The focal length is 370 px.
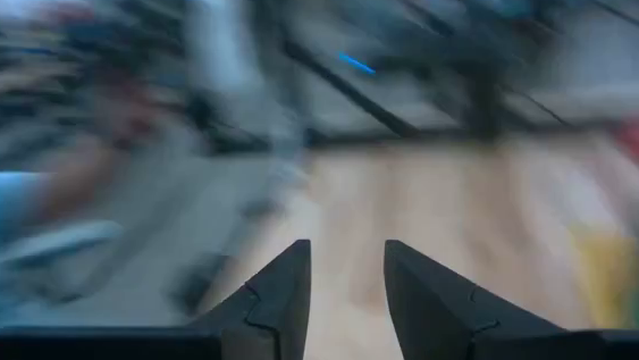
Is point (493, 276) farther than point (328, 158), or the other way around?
point (328, 158)

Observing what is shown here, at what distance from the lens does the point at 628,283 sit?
0.335 meters

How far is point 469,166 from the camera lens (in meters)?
0.639

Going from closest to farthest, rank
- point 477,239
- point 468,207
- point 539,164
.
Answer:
point 477,239
point 468,207
point 539,164

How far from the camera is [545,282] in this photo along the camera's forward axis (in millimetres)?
407

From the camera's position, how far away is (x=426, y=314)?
7.7 cm

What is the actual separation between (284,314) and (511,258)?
456mm

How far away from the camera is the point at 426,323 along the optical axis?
0.252 ft

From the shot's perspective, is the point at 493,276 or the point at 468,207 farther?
the point at 468,207

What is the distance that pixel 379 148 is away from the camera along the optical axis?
0.766m

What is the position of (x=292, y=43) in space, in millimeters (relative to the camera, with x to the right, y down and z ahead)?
(-51, -255, 699)

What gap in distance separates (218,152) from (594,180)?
74.2 cm

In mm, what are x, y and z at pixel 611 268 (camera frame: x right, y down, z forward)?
(296, 90, 375)

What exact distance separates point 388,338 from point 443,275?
0.339m

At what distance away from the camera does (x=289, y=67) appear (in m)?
0.721

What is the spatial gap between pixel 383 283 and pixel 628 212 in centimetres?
32.7

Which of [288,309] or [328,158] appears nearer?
[288,309]

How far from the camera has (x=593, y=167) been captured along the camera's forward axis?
569mm

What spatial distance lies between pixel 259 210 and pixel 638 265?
506 mm

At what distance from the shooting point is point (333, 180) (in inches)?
27.35

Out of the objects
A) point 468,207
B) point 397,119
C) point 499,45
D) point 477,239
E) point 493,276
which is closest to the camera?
point 493,276

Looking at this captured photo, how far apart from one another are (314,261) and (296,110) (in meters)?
0.357

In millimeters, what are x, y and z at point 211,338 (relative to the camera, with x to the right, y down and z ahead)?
(-10, 15, 35)
